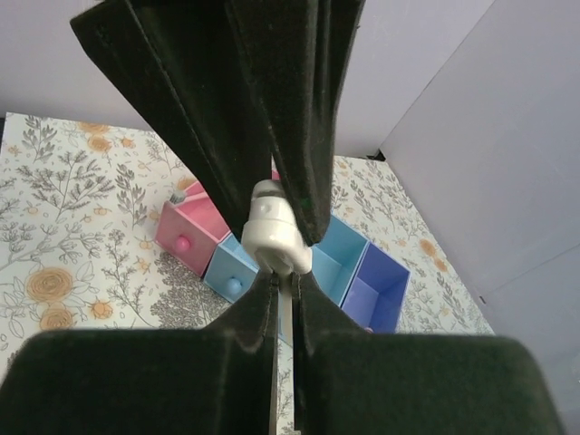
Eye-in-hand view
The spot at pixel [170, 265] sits 42.7cm from the camera.
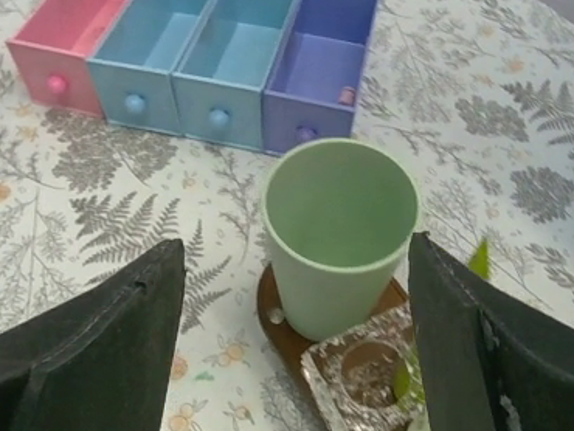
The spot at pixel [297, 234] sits 40.3cm from the camera.
